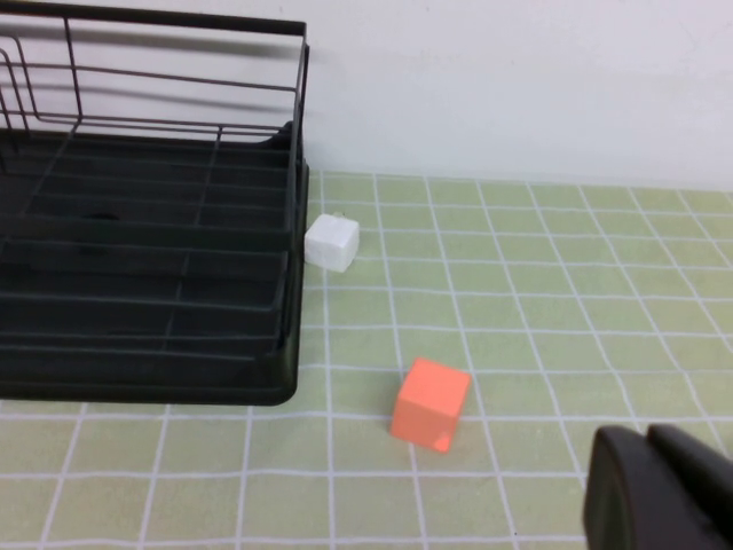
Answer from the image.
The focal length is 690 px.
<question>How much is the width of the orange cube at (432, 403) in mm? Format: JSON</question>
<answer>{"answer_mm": 36}</answer>
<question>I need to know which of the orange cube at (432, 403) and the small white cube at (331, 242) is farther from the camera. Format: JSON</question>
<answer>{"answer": "small white cube"}</answer>
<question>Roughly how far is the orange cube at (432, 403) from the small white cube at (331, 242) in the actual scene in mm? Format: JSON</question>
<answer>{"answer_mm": 163}</answer>
